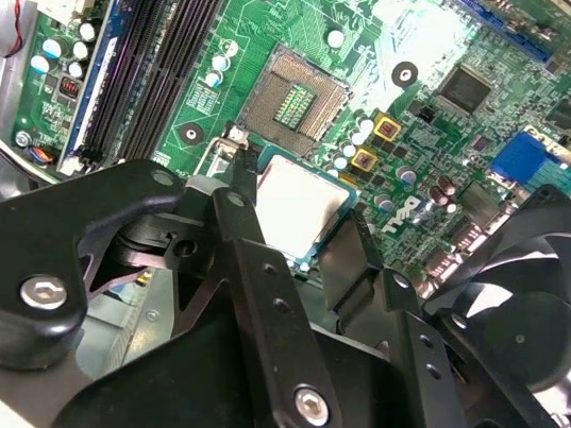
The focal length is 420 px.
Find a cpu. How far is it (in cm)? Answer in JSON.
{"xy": [296, 202], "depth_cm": 14.9}
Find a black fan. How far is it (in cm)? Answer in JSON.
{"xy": [520, 328], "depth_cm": 15.1}
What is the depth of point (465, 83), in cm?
19.4
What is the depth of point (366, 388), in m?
0.081
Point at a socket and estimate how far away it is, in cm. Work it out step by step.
Position in the image: (294, 96)
Edges: (257, 83), (330, 125)
Size in pixels = sqrt((330 - 257)**2 + (125 - 83)**2) = 84 px
Actual size ~ 4.0 cm
Distance from the camera = focal length * actual size / size in pixels = 420 * 4.0 / 84 = 20.0 cm
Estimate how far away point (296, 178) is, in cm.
14.4
